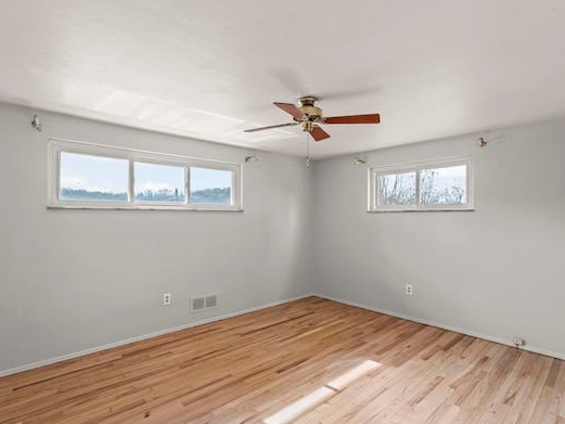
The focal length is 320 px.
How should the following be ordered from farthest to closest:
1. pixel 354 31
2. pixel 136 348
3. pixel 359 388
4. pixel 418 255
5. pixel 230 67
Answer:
pixel 418 255 → pixel 136 348 → pixel 359 388 → pixel 230 67 → pixel 354 31

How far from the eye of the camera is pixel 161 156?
3.78 m

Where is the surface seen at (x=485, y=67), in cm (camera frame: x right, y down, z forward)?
(130, -92, 211)

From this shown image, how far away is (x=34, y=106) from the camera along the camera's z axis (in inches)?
113

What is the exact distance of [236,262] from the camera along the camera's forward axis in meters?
4.41

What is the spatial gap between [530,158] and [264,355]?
333cm

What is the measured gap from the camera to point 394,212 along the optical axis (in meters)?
4.46

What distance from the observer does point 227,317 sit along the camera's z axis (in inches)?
168

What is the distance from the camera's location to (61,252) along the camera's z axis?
9.91 feet

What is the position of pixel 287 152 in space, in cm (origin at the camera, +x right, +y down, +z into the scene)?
(8, -89, 489)

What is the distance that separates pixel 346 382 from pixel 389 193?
2788 mm

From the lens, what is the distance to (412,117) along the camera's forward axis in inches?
124

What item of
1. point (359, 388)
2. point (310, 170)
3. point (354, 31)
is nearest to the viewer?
point (354, 31)

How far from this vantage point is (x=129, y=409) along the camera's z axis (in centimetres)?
226

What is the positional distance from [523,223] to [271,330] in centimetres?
295

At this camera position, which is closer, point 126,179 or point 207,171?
point 126,179

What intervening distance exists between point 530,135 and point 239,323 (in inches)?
151

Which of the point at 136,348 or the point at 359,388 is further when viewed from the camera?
the point at 136,348

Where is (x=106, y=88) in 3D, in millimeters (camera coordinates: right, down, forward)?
(-1332, -935, 2468)

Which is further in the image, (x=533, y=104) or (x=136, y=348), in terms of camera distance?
(x=136, y=348)

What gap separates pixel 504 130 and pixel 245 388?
142 inches

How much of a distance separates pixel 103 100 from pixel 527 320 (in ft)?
14.8

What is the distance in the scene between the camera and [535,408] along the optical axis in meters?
2.30
